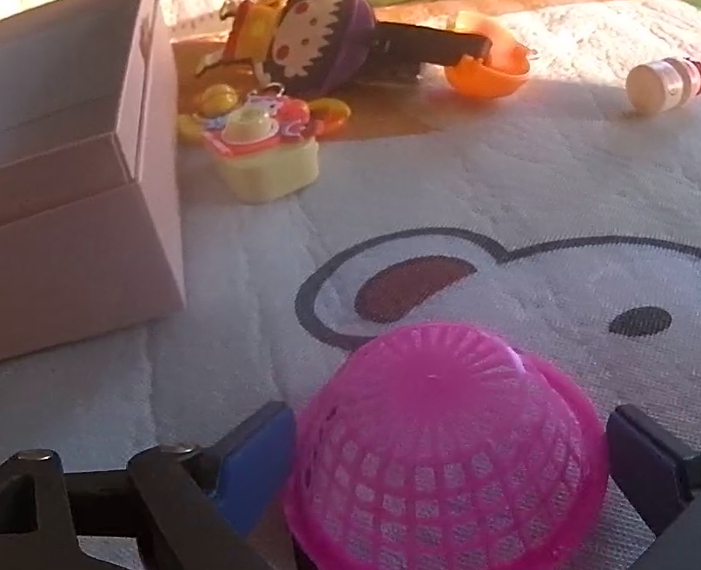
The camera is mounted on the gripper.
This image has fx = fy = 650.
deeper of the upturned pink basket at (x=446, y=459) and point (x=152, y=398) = point (x=152, y=398)
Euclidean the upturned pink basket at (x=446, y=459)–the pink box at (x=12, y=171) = 13.7 centimetres
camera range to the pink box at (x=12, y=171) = 16.3 centimetres
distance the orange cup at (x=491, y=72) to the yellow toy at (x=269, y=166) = 11.6 centimetres
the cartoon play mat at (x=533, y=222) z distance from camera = 23.2 centimetres
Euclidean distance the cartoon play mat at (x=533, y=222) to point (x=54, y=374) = 17.8 centimetres
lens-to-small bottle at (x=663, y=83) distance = 27.6 centimetres
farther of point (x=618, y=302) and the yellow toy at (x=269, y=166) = the yellow toy at (x=269, y=166)
